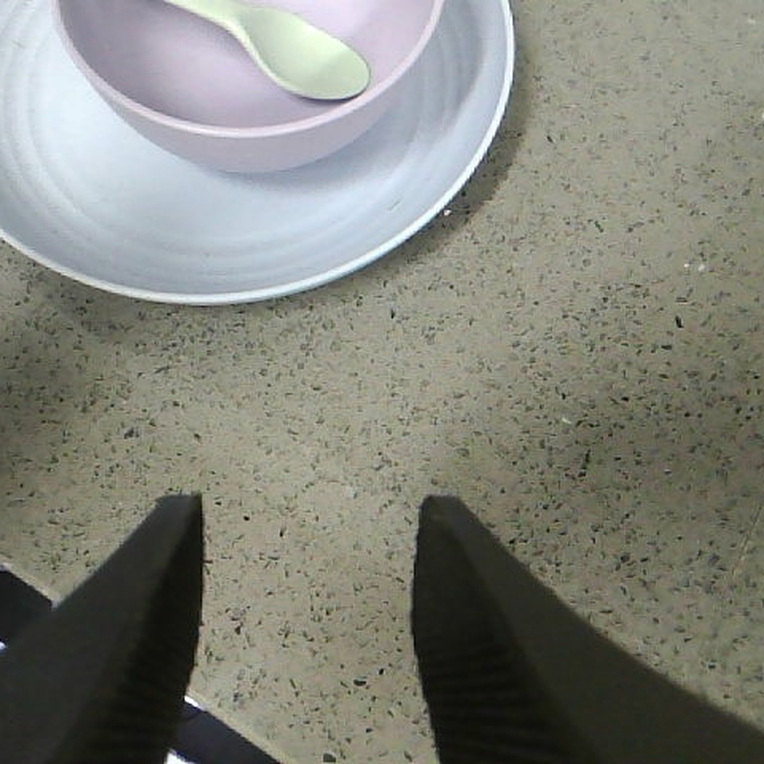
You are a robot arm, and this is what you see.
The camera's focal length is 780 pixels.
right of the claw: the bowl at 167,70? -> No
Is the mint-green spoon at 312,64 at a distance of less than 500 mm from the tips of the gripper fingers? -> Yes
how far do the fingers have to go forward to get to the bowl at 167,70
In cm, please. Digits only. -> 23.6
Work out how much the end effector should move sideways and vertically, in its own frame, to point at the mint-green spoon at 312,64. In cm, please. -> right: 0.1 / up: 6.8
